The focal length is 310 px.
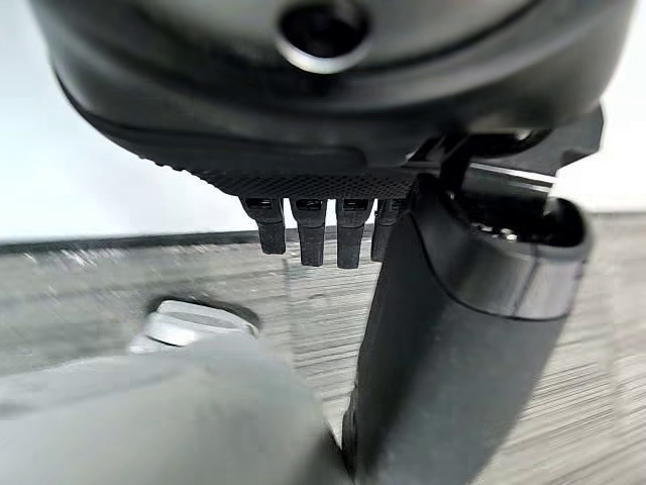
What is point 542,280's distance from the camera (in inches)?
1.94

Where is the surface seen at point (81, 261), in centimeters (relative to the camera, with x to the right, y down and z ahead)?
(-41.4, 1.0, 49.7)

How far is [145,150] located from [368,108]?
0.045m

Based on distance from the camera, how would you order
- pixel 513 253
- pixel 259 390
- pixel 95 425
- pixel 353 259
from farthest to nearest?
pixel 353 259
pixel 259 390
pixel 95 425
pixel 513 253

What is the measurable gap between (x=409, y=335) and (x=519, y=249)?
26 mm

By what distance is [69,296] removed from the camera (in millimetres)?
494

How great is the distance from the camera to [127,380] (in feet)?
0.343

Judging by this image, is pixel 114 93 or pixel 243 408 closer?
pixel 114 93

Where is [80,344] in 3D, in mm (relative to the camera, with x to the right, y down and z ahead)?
(-416, 143, 497)

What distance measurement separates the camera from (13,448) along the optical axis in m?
0.075

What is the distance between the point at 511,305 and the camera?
0.051 metres

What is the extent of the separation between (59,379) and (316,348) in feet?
1.732

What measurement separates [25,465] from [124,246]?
0.429 meters

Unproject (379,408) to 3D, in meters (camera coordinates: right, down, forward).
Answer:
(0.010, 0.036, 0.072)

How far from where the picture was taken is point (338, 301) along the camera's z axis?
24.56 inches

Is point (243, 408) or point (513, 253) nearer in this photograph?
point (513, 253)

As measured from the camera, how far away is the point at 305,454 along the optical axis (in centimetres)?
9.5

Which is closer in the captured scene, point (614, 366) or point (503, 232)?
point (503, 232)

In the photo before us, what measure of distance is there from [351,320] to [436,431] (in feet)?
1.891

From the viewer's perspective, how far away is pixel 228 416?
0.100 metres

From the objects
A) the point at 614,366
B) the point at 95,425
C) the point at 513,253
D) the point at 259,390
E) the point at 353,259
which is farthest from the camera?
the point at 614,366

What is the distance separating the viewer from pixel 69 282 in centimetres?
49.4

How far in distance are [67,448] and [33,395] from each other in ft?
0.093
